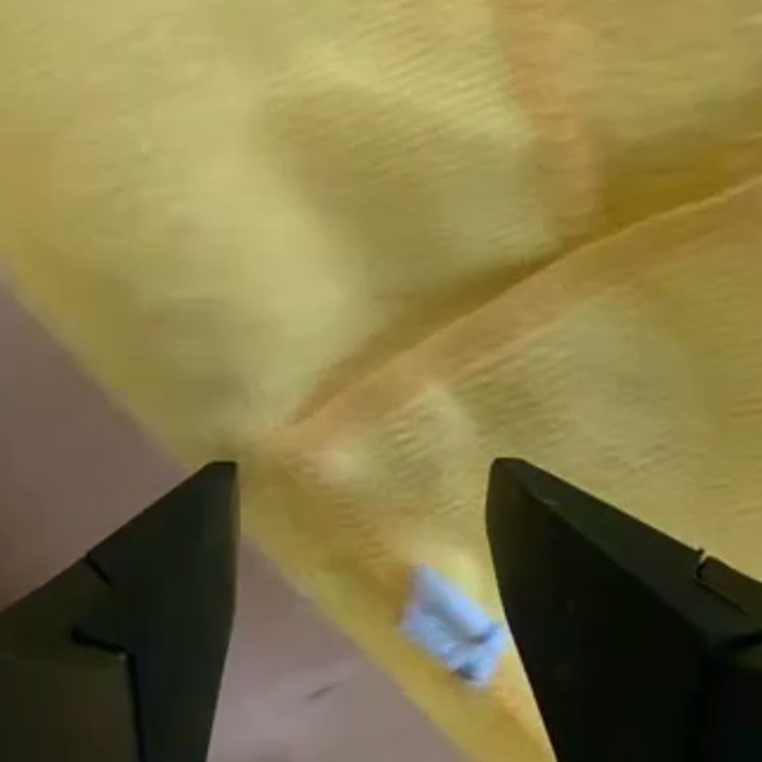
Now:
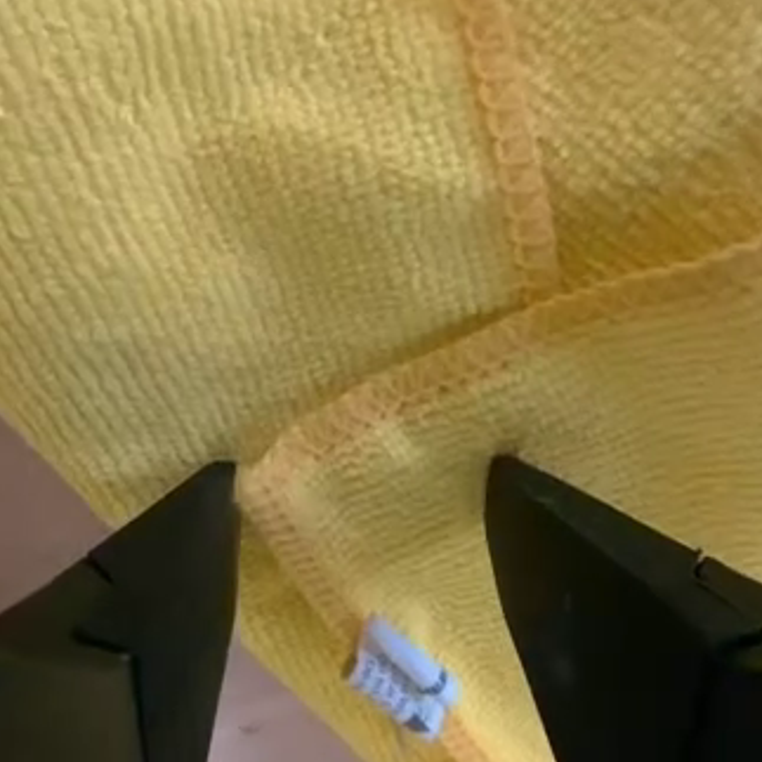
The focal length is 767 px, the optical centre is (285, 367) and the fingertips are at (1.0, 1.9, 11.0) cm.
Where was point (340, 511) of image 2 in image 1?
[393, 473]
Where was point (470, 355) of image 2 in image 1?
[512, 310]
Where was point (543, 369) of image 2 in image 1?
[583, 315]
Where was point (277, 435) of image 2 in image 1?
[326, 403]
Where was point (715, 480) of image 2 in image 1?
[756, 416]
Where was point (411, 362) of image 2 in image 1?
[456, 322]
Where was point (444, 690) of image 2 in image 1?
[493, 639]
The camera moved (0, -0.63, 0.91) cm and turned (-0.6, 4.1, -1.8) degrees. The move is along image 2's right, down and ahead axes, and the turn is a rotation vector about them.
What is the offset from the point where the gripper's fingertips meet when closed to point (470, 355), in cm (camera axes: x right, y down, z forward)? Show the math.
Match in image 1: (512, 310)
Lens distortion: small
Without the rotation = (512, 310) rotated by (0.6, -4.1, 1.8) degrees = (455, 309)
Parallax in y = 309 - 355 = -46 px
Pixels from centre = 309 - 367 = -58 px
Depth = (focal length * move down - pixels from centre * move ahead) / parallax = (767 * (-0.63) - (-58) * 0.91) / (-46) = (-483.21 - (-52.78)) / (-46) = -430.43 / (-46) = 9.4 cm
Right of the camera = (x - centre x) * depth / focal length = (470 - 285) * 9.4 / 767 = 2.3 cm
Down from the camera = (y - centre y) * depth / focal length = (355 - 367) * 9.4 / 767 = -0.1 cm
From the fingertips = (right, down, depth) - fingertips = (2.3, -0.1, 9.4) - (1.0, 1.9, 11.0) = (1.3, -2.0, -1.6) cm
Between the fingers? no
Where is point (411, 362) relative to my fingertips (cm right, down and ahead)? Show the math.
Match in image 1: (456, 322)
Lens distortion: small
Without the rotation = (456, 322) rotated by (0.6, -4.1, 1.8) degrees = (401, 319)
Parallax in y = 319 - 362 = -43 px
Pixels from centre = 319 - 367 = -48 px
Depth = (focal length * move down - pixels from centre * move ahead) / parallax = (767 * (-0.63) - (-48) * 0.91) / (-43) = (-483.21 - (-43.68)) / (-43) = -439.53 / (-43) = 10.2 cm
Right of the camera = (x - centre x) * depth / focal length = (411 - 285) * 10.2 / 767 = 1.7 cm
Down from the camera = (y - centre y) * depth / focal length = (362 - 367) * 10.2 / 767 = -0.1 cm
From the fingertips = (right, down, depth) - fingertips = (1.7, -0.1, 10.2) - (1.0, 1.9, 11.0) = (0.7, -2.0, -0.8) cm
Between the fingers? no
